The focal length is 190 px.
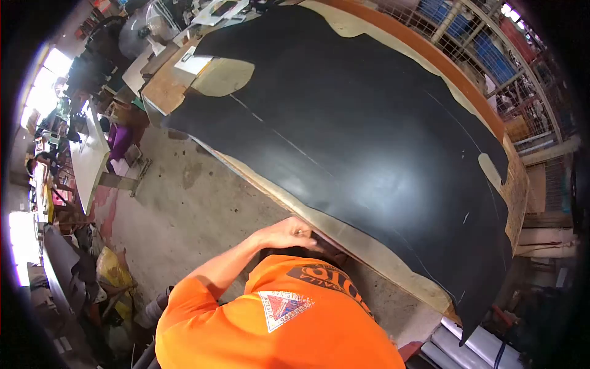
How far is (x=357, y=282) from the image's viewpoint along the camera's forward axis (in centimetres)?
128.6

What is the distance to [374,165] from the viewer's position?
0.595m

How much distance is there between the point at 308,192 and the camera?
584mm

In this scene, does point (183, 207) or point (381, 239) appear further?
point (183, 207)

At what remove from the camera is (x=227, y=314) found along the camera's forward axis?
7.54 inches

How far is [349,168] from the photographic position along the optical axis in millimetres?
591

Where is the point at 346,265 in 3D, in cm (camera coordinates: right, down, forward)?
(35.3, 52.9, 125.3)

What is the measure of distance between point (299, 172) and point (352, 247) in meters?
0.293

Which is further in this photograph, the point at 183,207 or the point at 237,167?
the point at 183,207

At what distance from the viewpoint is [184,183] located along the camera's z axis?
1454 millimetres

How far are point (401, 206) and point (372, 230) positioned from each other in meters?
0.138

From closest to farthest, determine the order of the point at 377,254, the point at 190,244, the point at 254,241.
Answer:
1. the point at 254,241
2. the point at 377,254
3. the point at 190,244

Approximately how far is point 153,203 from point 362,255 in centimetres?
187.7

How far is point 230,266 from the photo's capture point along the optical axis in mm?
388

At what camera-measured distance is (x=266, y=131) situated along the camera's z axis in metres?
0.607

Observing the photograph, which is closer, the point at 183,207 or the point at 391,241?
the point at 391,241

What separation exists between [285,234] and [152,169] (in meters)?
1.849

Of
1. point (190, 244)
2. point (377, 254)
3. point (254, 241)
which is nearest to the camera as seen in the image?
point (254, 241)

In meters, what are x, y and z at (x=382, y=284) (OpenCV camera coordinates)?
(0.723, 0.784, 1.345)

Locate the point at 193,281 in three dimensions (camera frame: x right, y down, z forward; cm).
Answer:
(-19.8, 17.2, 29.0)

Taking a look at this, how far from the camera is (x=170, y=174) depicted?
1.475 metres

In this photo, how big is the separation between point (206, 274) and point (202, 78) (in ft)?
2.460

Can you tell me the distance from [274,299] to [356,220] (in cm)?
41.5
